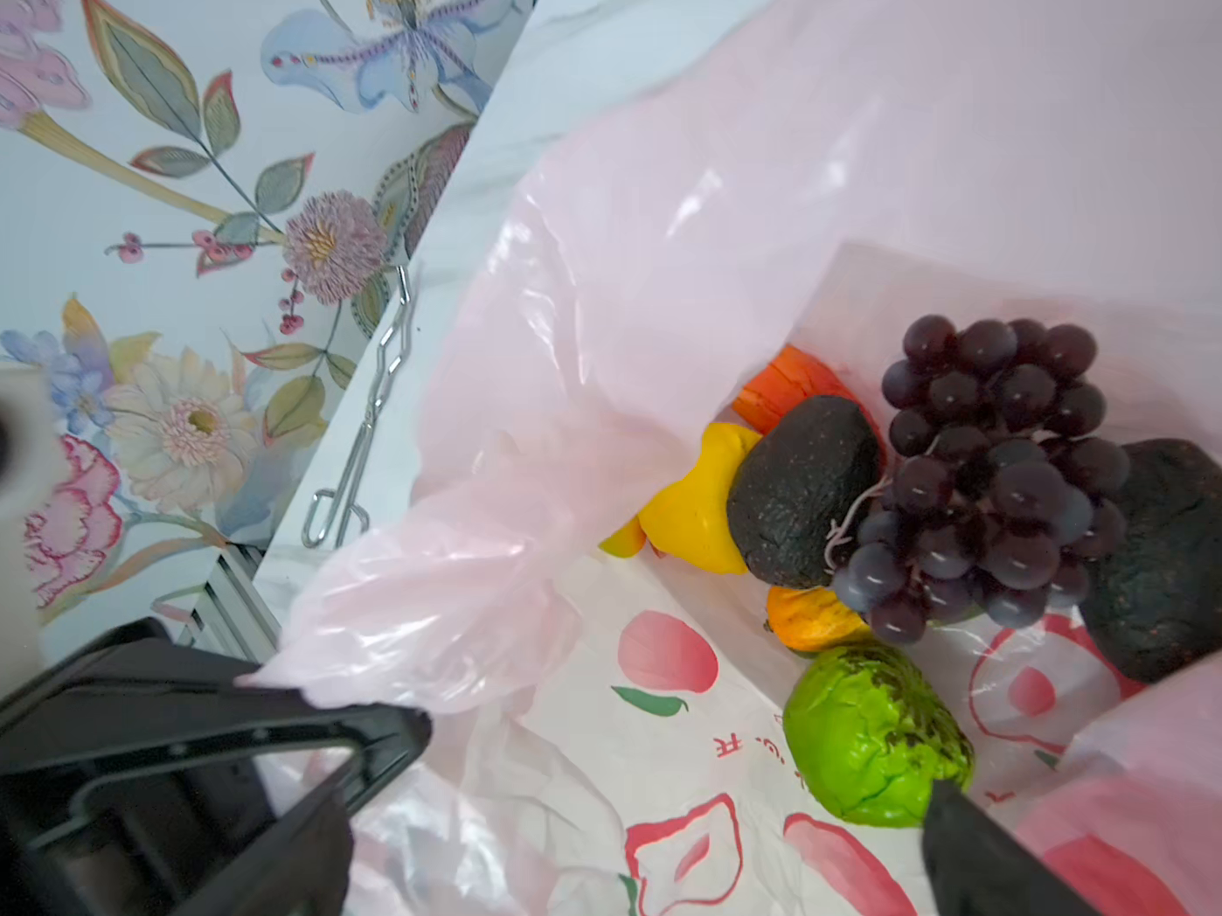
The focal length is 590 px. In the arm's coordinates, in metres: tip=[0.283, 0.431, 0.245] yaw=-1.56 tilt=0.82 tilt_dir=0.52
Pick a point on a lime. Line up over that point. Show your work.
Lime: pixel (872, 735)
Spot straight below the gripper: (824, 719)
Gap right in the picture ≈ 0.019 m
Gap up in the picture ≈ -0.004 m
Picture right, in the arm's axes = (cos(yaw), sin(yaw)) = (cos(-1.56), sin(-1.56)) = (0.011, -1.000)
Picture up, in the arm's axes = (-sin(yaw), cos(yaw)) = (1.000, 0.011)
Move = gap right × picture right + gap up × picture up = 0.019 × (0.011, -1.000) + (-0.004) × (1.000, 0.011) = (-0.004, -0.019) m
Target = tip + move = (0.283, 0.431) + (-0.004, -0.019) = (0.279, 0.412) m
Length of the move = √((-0.004)² + (-0.019)²) = 0.019 m
Lined up to begin with (within 0.02 m)? 0.019 < 0.02, so yes
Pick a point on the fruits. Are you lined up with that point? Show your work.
Fruits: pixel (948, 536)
Spot straight below the gripper: (824, 719)
Gap right in the picture ≈ 0.051 m
Gap up in the picture ≈ 0.060 m
Picture right, in the arm's axes = (cos(yaw), sin(yaw)) = (cos(-1.56), sin(-1.56)) = (0.011, -1.000)
Picture up, in the arm's axes = (-sin(yaw), cos(yaw)) = (1.000, 0.011)
Move = gap right × picture right + gap up × picture up = 0.051 × (0.011, -1.000) + 0.060 × (1.000, 0.011) = (0.061, -0.050) m
Target = tip + move = (0.283, 0.431) + (0.061, -0.050) = (0.344, 0.381) m
Length of the move = √(0.061² + (-0.050)²) = 0.079 m
Lined up (within 0.02 m)? 0.079 ≥ 0.02, so no
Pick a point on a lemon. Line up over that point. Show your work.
Lemon: pixel (695, 514)
Spot straight below the gripper: (824, 719)
Gap right in the picture ≈ -0.052 m
Gap up in the picture ≈ 0.084 m
Picture right, in the arm's axes = (cos(yaw), sin(yaw)) = (cos(-1.56), sin(-1.56)) = (0.011, -1.000)
Picture up, in the arm's axes = (-sin(yaw), cos(yaw)) = (1.000, 0.011)
Move = gap right × picture right + gap up × picture up = -0.052 × (0.011, -1.000) + 0.084 × (1.000, 0.011) = (0.083, 0.053) m
Target = tip + move = (0.283, 0.431) + (0.083, 0.053) = (0.366, 0.484) m
Length of the move = √(0.083² + 0.053²) = 0.098 m
Lined up to begin with (within 0.02 m)? 0.098 ≥ 0.02, so no
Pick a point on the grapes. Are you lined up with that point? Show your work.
Grapes: pixel (986, 473)
Spot straight below the gripper: (824, 719)
Gap right in the picture ≈ 0.064 m
Gap up in the picture ≈ 0.079 m
Picture right, in the arm's axes = (cos(yaw), sin(yaw)) = (cos(-1.56), sin(-1.56)) = (0.011, -1.000)
Picture up, in the arm's axes = (-sin(yaw), cos(yaw)) = (1.000, 0.011)
Move = gap right × picture right + gap up × picture up = 0.064 × (0.011, -1.000) + 0.079 × (1.000, 0.011) = (0.080, -0.063) m
Target = tip + move = (0.283, 0.431) + (0.080, -0.063) = (0.363, 0.368) m
Length of the move = √(0.080² + (-0.063)²) = 0.102 m
Lined up (within 0.02 m)? 0.102 ≥ 0.02, so no
